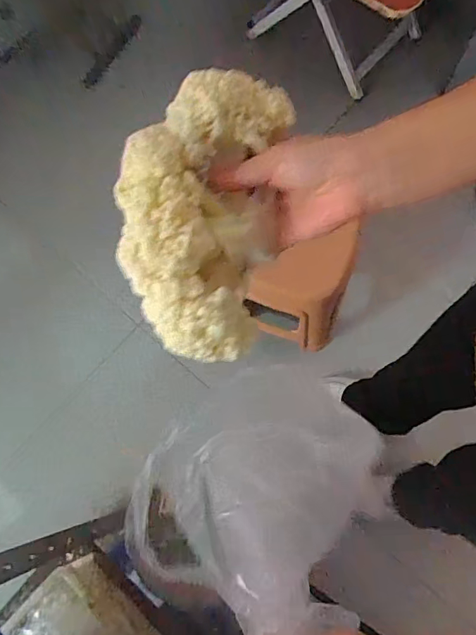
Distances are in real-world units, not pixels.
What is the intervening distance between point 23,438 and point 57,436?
8.8 centimetres

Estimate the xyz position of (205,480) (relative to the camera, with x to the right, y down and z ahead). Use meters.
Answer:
(-0.022, 0.112, 0.322)

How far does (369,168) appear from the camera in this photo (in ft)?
0.957

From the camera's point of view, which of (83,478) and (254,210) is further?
(83,478)

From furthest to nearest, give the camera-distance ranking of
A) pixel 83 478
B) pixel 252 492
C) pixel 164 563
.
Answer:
pixel 83 478 > pixel 164 563 > pixel 252 492

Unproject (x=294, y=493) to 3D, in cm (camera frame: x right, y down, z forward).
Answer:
(3.9, 12.1, 32.1)

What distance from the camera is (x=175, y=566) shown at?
42.2 cm

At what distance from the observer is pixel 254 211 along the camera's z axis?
1.123 feet

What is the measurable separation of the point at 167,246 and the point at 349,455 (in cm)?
19.4

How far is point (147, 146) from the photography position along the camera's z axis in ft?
0.986

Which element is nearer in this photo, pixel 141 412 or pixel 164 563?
pixel 164 563

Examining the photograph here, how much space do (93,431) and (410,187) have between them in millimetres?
1219

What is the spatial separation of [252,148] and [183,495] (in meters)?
0.265

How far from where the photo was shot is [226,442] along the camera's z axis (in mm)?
330

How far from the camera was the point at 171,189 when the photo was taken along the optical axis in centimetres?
30.1

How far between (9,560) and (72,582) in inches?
4.07

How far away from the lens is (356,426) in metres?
0.349

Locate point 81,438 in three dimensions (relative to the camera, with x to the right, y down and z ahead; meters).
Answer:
(-0.438, 0.340, 1.314)

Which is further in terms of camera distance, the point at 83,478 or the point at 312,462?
the point at 83,478

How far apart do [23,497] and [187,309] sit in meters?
1.136

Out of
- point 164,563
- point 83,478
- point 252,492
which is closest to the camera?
point 252,492

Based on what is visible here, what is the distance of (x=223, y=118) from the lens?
0.309m

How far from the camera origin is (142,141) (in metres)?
0.311
